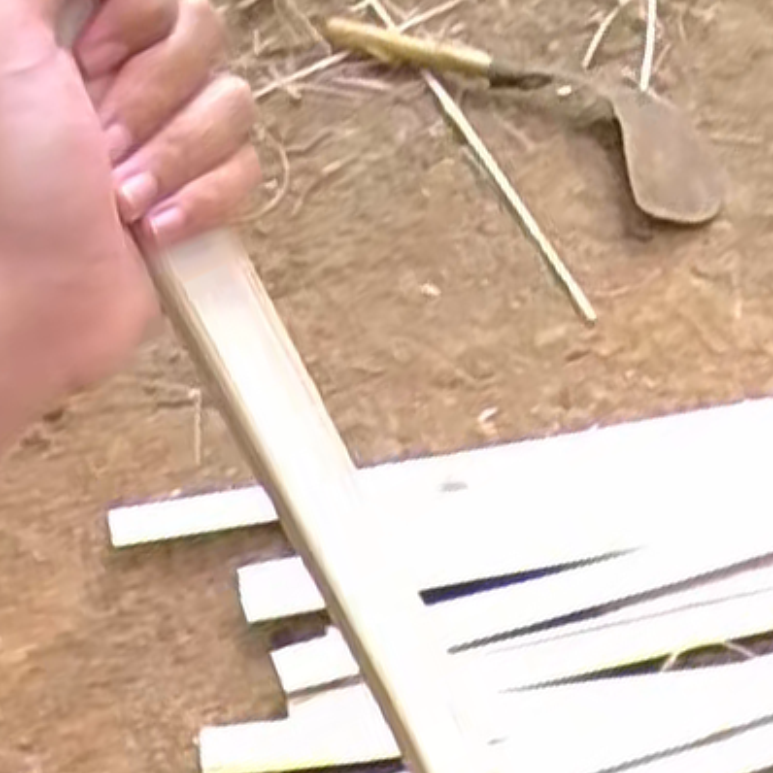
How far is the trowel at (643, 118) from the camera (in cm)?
116.1
